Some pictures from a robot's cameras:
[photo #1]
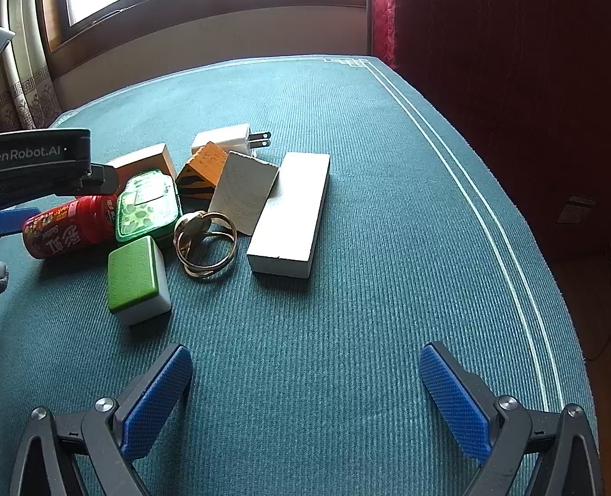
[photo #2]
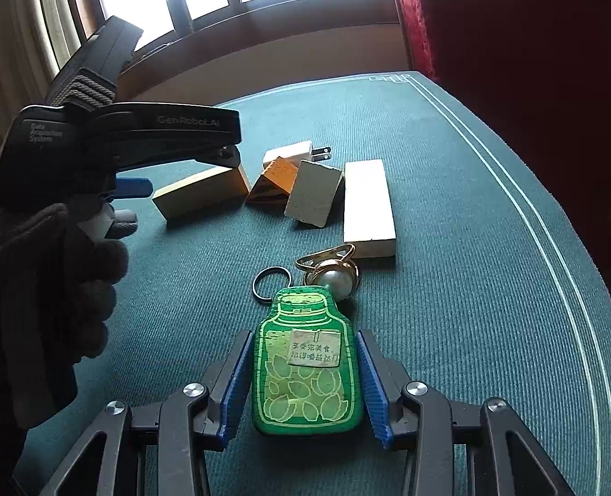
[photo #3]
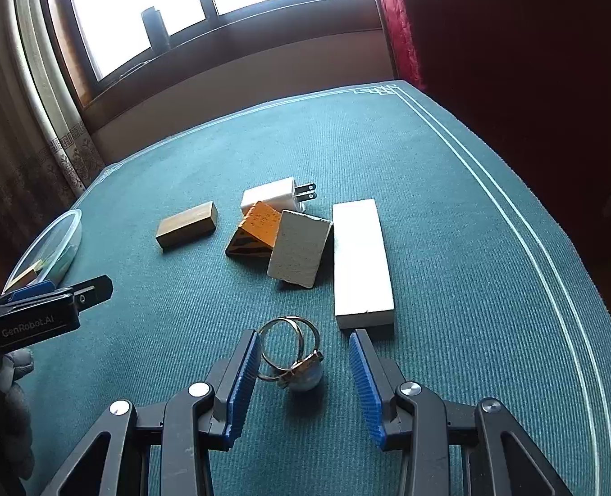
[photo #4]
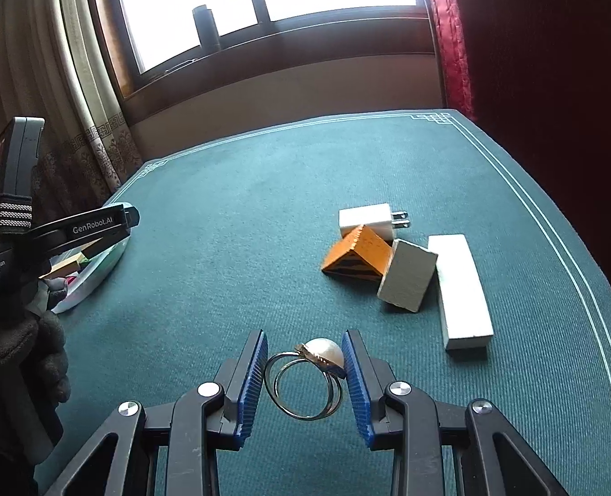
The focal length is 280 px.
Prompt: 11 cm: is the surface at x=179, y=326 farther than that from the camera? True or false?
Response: true

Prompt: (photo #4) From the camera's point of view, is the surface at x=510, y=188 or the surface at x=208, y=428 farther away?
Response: surface at x=510, y=188

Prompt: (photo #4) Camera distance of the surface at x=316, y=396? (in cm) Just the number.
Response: 14.3

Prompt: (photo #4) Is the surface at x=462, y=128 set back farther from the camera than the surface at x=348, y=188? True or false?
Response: true

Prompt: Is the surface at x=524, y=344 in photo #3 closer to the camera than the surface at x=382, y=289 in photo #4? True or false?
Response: true

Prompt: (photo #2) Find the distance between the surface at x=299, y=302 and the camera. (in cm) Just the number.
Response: 11.7

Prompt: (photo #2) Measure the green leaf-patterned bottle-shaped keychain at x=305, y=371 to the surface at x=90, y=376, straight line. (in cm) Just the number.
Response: 16.7

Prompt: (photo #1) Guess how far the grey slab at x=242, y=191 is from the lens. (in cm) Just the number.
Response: 15.1

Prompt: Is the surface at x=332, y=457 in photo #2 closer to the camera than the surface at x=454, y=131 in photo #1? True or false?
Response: true

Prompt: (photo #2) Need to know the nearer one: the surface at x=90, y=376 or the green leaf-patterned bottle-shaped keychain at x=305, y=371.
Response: green leaf-patterned bottle-shaped keychain at x=305, y=371

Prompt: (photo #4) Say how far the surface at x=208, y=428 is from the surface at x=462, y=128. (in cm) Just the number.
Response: 51.1

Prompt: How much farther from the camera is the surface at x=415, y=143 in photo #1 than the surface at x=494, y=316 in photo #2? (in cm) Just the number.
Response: 10.7

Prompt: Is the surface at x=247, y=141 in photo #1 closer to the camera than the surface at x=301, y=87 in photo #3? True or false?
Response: true

